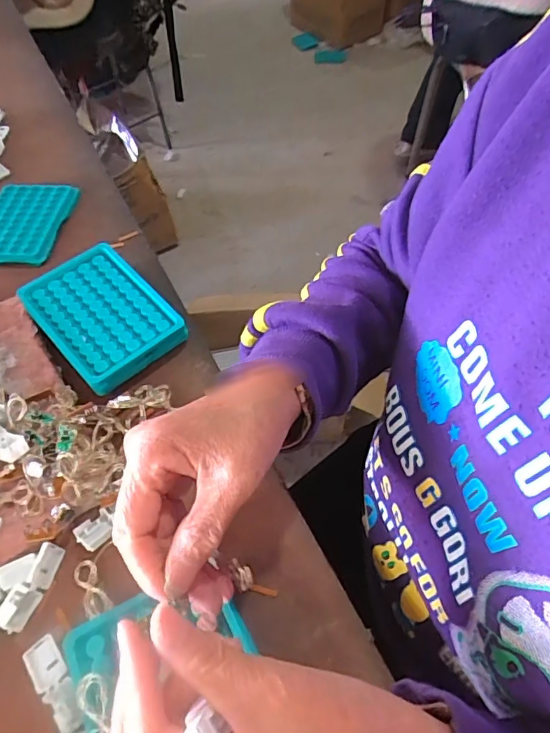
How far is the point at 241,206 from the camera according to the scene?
1.751 m

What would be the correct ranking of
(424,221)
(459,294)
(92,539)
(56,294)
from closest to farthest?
(459,294) → (424,221) → (92,539) → (56,294)

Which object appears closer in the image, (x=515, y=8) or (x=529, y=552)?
(x=529, y=552)

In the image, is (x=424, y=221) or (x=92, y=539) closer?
(x=424, y=221)

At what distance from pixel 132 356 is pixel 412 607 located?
293 mm

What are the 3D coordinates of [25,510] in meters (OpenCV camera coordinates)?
(-0.181, 0.105, 0.355)

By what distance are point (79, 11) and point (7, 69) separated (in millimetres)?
866

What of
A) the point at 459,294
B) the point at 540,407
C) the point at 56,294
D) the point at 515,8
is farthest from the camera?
the point at 515,8

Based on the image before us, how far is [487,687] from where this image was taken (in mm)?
268

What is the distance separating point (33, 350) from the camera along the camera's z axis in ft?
1.451

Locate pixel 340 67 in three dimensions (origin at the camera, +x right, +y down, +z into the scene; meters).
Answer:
(0.315, -1.442, 2.365)

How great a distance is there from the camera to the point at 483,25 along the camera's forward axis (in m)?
1.204

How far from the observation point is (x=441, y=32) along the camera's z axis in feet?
4.191

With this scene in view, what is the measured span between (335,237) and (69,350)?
133.2 cm

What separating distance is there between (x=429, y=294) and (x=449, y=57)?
4.187ft

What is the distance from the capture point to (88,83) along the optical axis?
5.613ft

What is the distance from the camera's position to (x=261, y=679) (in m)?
0.189

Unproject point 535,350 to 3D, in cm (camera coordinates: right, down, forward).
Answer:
(11.3, -0.7, 21.2)

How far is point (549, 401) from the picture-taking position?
21.1cm

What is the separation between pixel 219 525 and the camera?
21.9 centimetres

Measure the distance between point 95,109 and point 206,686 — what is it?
168.2 centimetres

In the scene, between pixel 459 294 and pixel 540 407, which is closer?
pixel 540 407
